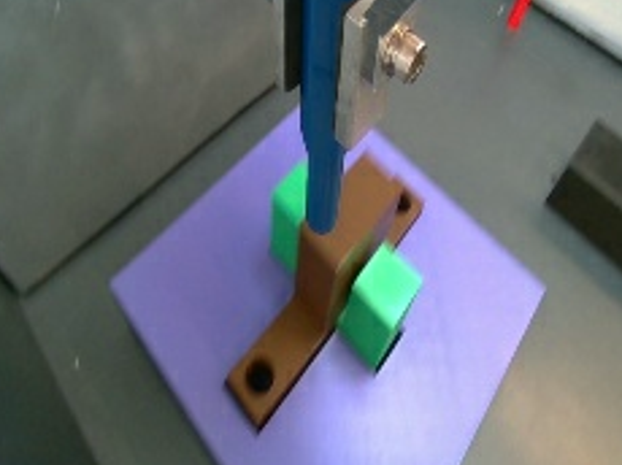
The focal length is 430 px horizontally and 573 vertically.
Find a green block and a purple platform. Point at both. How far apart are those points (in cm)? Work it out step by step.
Green block: pixel (382, 296), depth ~ 24.9 cm
Purple platform: pixel (347, 444), depth ~ 26.2 cm
Gap in the image plane ~ 7.5 cm
Depth gap = 26.2 - 24.9 = 1.3 cm
Distance = sqrt(gap in the image plane**2 + depth gap**2) = sqrt(7.5**2 + 1.3**2) = 7.6 cm
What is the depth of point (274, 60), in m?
0.473
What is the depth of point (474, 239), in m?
0.338
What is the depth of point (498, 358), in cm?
29.3
